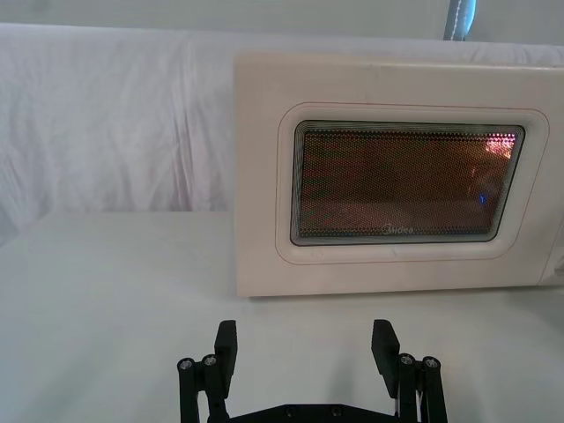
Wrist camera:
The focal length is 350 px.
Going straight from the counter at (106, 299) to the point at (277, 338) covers 20 centimeters.
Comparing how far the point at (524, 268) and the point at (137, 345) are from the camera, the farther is the point at (524, 268).
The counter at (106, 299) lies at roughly 39 centimeters from the camera.
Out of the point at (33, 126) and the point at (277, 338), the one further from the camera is the point at (33, 126).
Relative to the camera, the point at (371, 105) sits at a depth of 30 centimeters.
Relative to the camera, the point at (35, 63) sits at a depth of 58 centimeters.
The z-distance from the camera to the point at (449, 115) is 32 centimeters.
